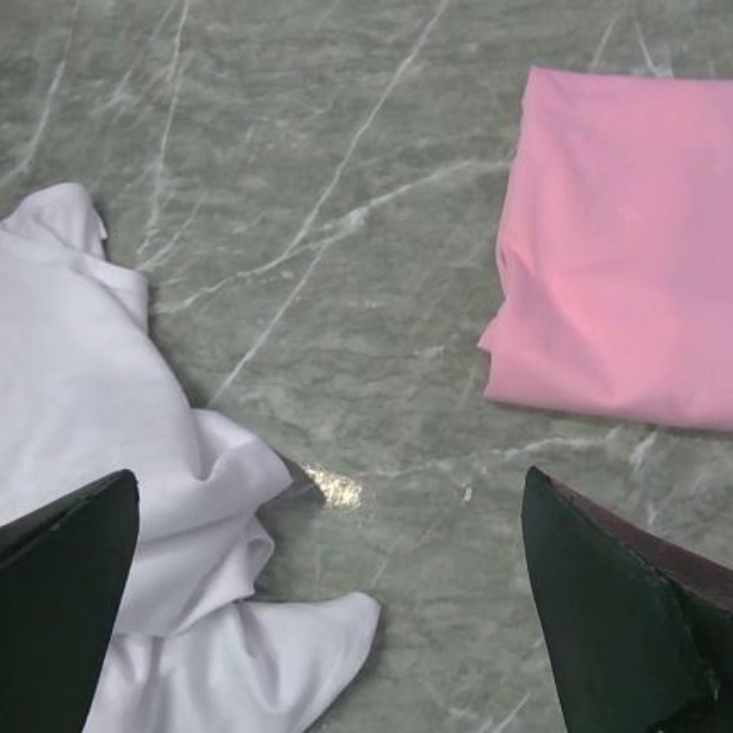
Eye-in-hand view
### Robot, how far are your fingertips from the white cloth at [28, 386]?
31cm

